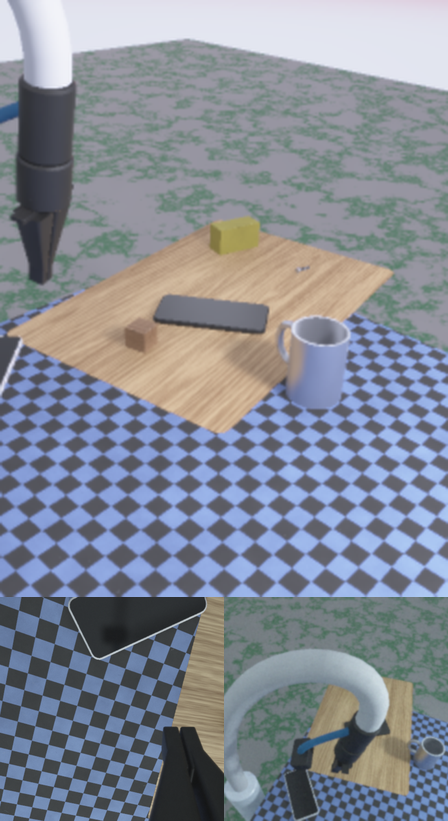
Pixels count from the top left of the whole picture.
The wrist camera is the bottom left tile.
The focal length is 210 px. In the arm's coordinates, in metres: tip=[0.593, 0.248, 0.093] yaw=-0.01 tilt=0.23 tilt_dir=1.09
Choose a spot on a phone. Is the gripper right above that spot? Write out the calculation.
Phone: at (129, 619)
Spot straight below the gripper: (145, 686)
Error right in the image ~ -0.022 m
Error up in the image ~ 0.079 m
Image right, in the arm's axes = (cos(yaw), sin(yaw)) = (cos(-0.01), sin(-0.01)) = (1.000, -0.010)
Image up, in the arm's axes = (-sin(yaw), cos(yaw)) = (0.010, 1.000)
Move = error right * image right + error up * image up = -0.022 * (1.000, -0.010) + 0.079 * (0.010, 1.000) = (-0.021, 0.079) m
Target = tip + move = (0.593, 0.248) + (-0.021, 0.079) = (0.572, 0.327) m
Distance to move = sqrt((-0.021)**2 + 0.079**2) = 0.082 m
Lined up (within 0.02 m)? 0.082 >= 0.02, so no
